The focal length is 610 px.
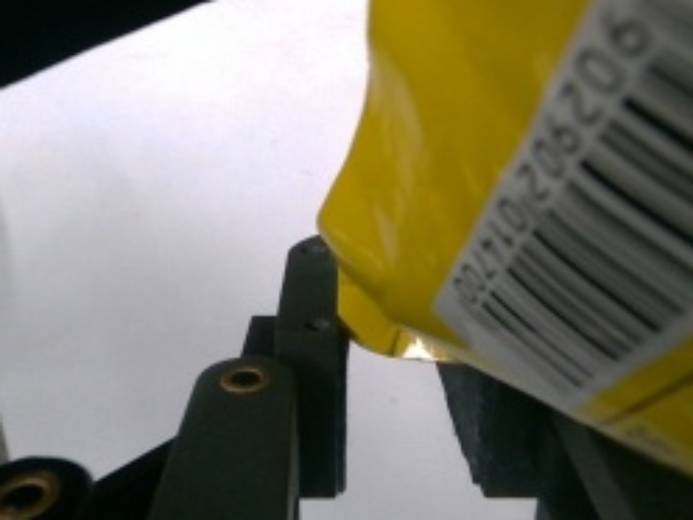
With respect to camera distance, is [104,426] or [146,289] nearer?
[104,426]

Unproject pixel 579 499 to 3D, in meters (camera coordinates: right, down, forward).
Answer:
(0.028, 0.028, 0.072)

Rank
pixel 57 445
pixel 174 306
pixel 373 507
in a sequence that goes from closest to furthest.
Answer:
1. pixel 373 507
2. pixel 57 445
3. pixel 174 306

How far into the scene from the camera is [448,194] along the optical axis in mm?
74

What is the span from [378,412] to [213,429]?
15.4cm

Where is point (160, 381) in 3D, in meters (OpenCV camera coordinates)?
(-0.072, 0.047, 0.235)

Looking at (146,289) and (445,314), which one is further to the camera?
(146,289)

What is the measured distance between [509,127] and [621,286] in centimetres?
2.1

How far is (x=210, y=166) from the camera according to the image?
0.30 m

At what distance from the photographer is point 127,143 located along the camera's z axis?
1.064 ft

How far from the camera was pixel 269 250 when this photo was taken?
266 mm

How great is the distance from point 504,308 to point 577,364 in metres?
0.01

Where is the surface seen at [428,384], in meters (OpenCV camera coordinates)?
(0.029, 0.044, 0.218)

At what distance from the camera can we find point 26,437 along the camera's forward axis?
23.0 cm

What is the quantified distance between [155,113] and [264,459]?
0.31m

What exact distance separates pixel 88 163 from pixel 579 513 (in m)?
0.31

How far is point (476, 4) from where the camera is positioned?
61mm

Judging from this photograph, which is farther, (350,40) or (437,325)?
(350,40)

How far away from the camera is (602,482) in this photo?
0.06 metres

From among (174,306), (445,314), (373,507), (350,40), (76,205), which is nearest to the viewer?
(445,314)

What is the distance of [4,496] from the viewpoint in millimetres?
60

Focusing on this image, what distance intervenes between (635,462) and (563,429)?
0.034 feet

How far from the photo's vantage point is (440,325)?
0.09 m
